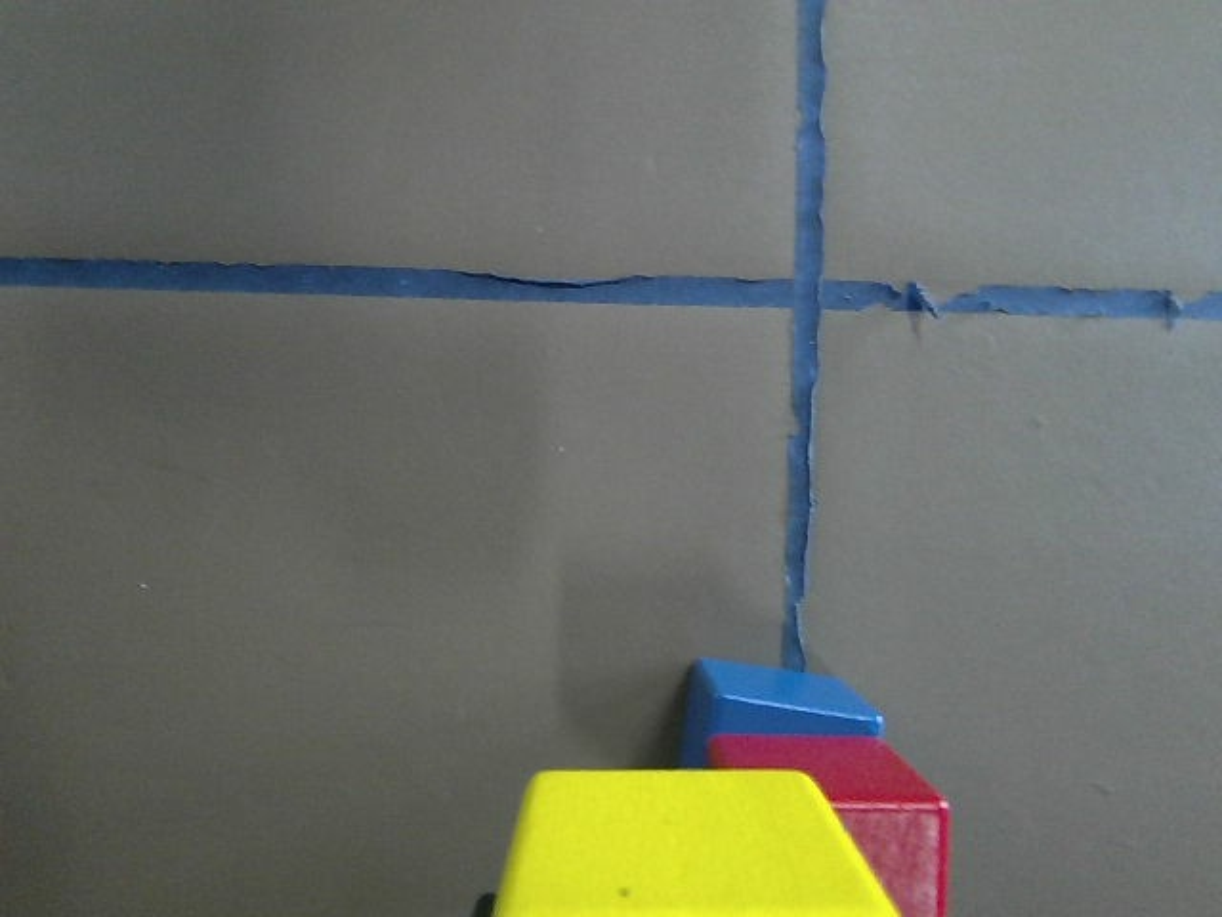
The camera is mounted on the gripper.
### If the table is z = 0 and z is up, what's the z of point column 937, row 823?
It's 3.8 inches up.

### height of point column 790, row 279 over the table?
It's 0.0 inches up.

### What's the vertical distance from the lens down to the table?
It's 11.7 inches up.

